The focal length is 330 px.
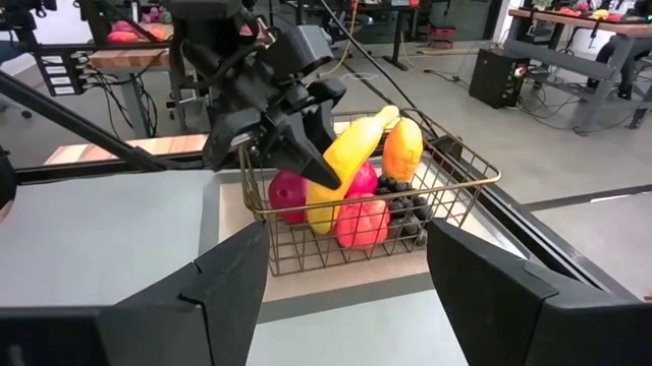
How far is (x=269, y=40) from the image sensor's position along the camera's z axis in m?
0.298

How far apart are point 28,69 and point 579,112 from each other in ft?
16.941

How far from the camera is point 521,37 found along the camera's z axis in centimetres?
320.3

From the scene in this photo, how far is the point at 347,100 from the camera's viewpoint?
3.243 m

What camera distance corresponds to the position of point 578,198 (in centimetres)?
193.8

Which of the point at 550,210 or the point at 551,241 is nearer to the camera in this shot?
the point at 551,241

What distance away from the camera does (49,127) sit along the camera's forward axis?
102.50 inches

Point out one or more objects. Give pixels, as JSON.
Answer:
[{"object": "basket", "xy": [447, 193]}]

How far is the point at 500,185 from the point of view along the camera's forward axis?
204.2 cm

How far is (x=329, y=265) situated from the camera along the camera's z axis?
40.2cm

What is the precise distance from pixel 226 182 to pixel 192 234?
125 mm

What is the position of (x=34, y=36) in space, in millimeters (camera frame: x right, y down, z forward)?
(-1201, -594, 1357)

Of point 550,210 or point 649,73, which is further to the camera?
point 649,73

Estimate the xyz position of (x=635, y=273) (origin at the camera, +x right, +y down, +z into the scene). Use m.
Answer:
(1.399, 0.427, 1.473)

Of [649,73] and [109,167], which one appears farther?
[649,73]

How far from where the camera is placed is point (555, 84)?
307.3cm

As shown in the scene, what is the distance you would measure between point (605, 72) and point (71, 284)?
3.318 m

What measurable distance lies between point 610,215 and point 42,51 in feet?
9.460
